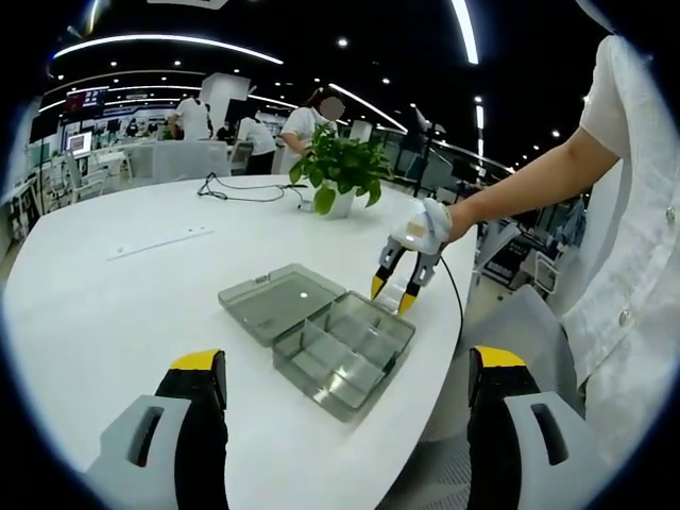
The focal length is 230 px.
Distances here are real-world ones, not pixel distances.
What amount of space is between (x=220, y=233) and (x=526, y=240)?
10.092 ft

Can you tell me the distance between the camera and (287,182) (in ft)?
3.761

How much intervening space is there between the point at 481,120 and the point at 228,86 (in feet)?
18.883

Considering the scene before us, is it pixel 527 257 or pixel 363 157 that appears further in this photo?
pixel 527 257

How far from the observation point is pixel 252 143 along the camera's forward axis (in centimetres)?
228.4

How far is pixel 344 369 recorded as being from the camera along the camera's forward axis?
10.13 inches

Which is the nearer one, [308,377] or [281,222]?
[308,377]

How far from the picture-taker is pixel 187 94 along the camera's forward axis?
11.541ft

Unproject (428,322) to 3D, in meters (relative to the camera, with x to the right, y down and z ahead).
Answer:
(0.155, 0.127, 0.382)

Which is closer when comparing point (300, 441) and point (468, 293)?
point (300, 441)

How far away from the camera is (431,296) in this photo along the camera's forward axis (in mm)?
465

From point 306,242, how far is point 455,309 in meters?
0.386

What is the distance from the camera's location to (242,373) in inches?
8.35

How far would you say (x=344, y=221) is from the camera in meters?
0.775

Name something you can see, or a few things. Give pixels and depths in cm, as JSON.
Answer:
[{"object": "potted plant", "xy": [337, 176], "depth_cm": 68.0}]

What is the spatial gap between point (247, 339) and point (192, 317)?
90 mm

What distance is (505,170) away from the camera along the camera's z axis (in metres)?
4.297

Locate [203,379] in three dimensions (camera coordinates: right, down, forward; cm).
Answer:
(-5.6, 5.0, 6.5)
